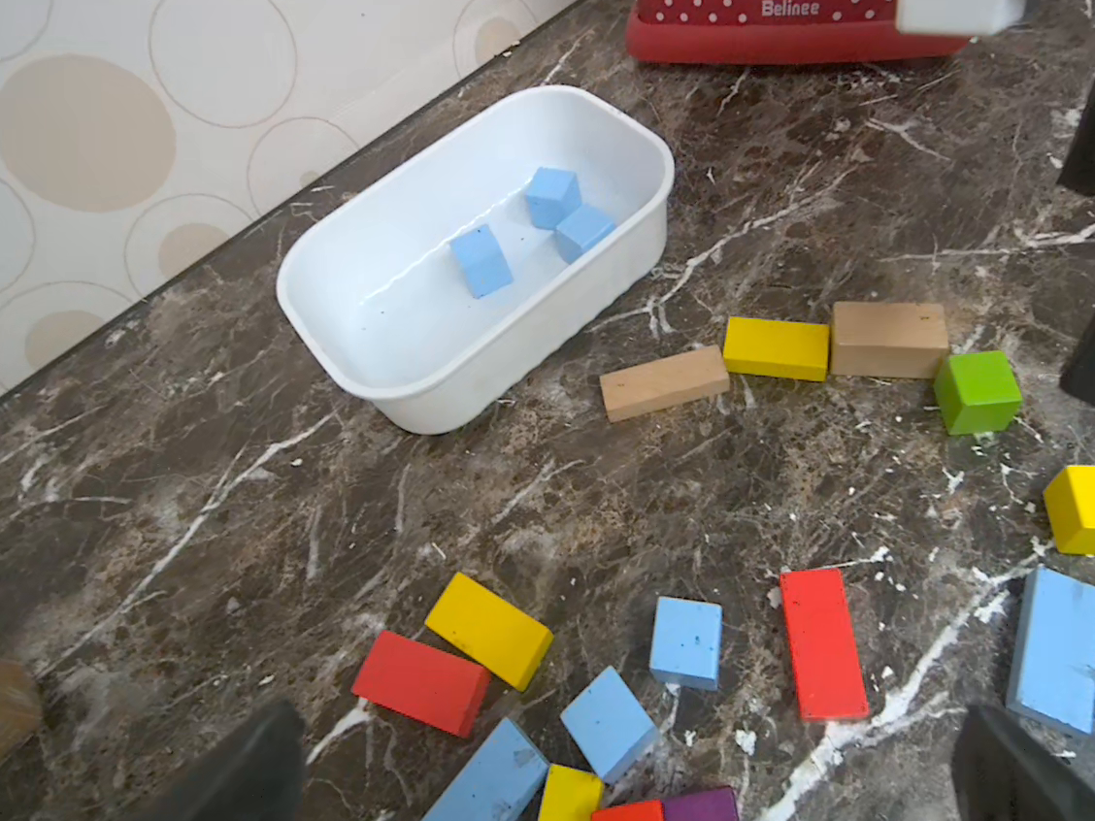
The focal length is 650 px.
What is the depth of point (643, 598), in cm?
33.5
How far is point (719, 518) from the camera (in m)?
0.35
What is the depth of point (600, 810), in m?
0.26
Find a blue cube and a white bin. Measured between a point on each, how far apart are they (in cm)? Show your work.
Blue cube: pixel (607, 724), depth ≈ 27.9 cm
White bin: pixel (410, 403), depth ≈ 35.4 cm
Gap in the image plane ≈ 16.6 cm
Depth gap = 35.4 - 27.9 = 7.5 cm
Distance = √(gap in the image plane² + depth gap²) = √(16.6² + 7.5²) = 18.2 cm
